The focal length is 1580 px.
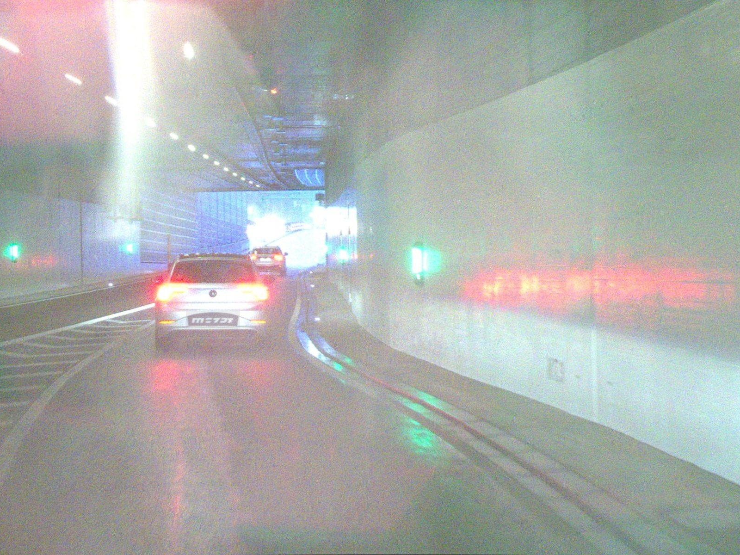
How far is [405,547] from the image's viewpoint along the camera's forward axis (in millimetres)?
8260

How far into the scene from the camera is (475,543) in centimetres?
841

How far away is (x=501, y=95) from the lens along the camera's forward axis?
16.8m

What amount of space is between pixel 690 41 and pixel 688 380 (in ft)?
7.54

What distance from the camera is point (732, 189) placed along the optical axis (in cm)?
984

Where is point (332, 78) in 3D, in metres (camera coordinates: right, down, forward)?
(-0.80, -4.16, 33.47)

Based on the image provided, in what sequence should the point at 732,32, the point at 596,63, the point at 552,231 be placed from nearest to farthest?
the point at 732,32 < the point at 596,63 < the point at 552,231

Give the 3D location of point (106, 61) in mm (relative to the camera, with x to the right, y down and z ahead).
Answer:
(-4943, -4027, 29736)

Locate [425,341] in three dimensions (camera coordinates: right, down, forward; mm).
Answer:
(753, 863, 21454)

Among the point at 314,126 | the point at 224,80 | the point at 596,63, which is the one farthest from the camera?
the point at 314,126

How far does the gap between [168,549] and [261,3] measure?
1561 cm

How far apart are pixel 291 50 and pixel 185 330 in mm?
8048

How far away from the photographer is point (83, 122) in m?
44.1

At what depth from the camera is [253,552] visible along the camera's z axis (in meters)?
8.12

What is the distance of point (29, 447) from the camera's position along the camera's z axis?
484 inches

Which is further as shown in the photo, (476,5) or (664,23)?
(476,5)

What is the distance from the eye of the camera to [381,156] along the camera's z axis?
2706cm

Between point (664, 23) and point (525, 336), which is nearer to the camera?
point (664, 23)

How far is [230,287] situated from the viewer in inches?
875

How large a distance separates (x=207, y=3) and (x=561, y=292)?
932cm

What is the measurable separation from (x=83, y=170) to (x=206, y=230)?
33.7 m

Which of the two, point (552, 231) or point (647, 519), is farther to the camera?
point (552, 231)

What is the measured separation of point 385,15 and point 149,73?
8918mm
